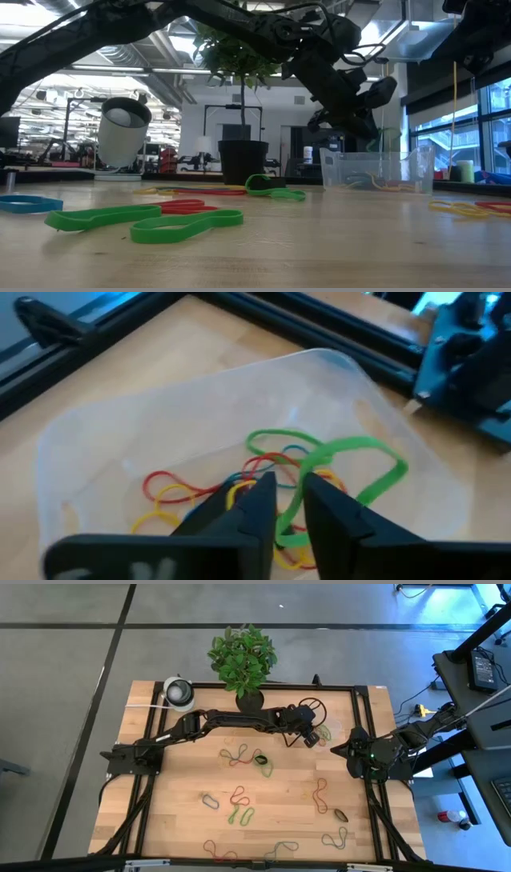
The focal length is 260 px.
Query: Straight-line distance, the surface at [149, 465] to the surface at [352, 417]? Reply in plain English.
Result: The Euclidean distance from the surface at [149, 465] to the surface at [352, 417] measures 19.6 centimetres.
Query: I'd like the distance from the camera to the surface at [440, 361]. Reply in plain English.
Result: The surface at [440, 361] lies at roughly 28.5 centimetres from the camera.
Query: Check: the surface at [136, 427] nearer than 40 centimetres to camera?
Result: Yes.
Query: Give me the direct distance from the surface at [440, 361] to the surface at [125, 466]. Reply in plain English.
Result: A straight line from the surface at [440, 361] to the surface at [125, 466] would be 33.6 centimetres long.
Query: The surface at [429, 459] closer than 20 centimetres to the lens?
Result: No.
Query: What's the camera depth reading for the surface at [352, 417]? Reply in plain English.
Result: The surface at [352, 417] appears at a camera distance of 26.0 centimetres.
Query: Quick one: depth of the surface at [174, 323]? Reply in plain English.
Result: Relative to the camera, the surface at [174, 323] sits at a depth of 30.0 centimetres.
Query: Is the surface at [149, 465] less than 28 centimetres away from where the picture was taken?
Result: Yes.
